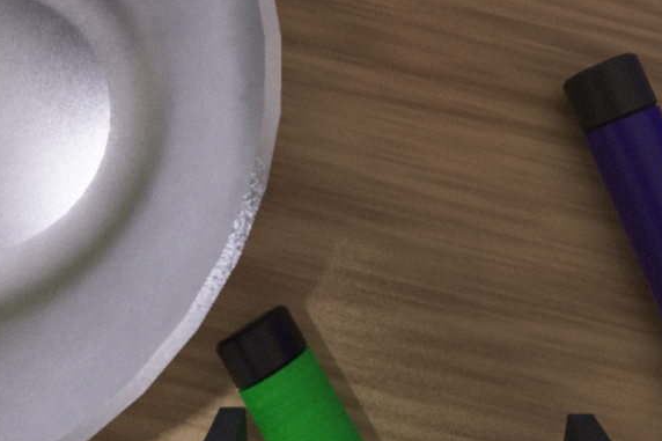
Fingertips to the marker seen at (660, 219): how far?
Roughly 0.074 meters

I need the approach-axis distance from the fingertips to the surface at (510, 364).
Roughly 0.017 meters

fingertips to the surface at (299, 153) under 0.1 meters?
Yes

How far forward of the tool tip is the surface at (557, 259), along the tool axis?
Roughly 0.027 meters

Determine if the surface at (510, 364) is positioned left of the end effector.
No

